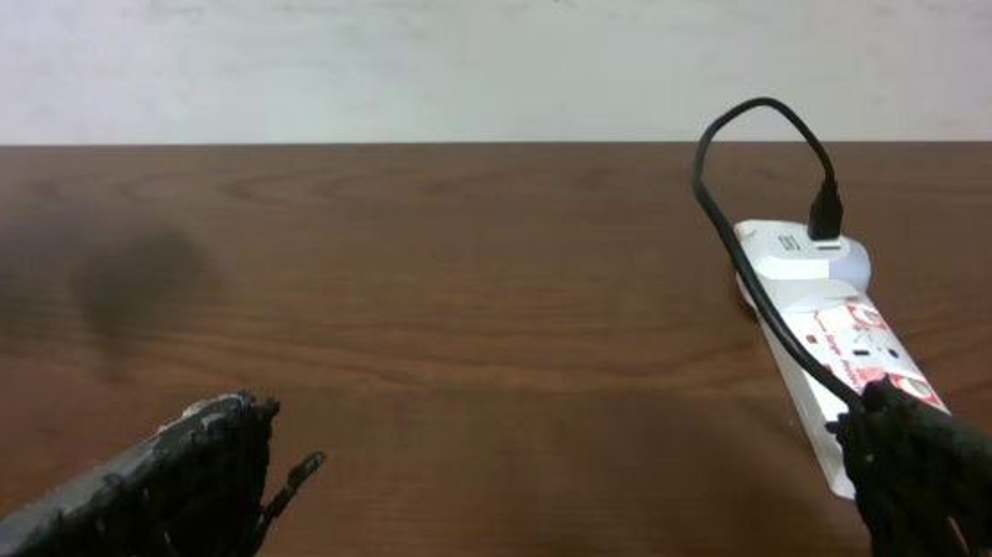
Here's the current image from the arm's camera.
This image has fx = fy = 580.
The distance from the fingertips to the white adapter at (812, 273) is 11.1 inches.
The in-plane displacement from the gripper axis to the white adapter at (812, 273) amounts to 5.9 inches right and 3.4 inches down.
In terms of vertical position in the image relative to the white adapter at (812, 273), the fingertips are further down.
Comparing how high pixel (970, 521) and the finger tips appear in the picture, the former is lower.
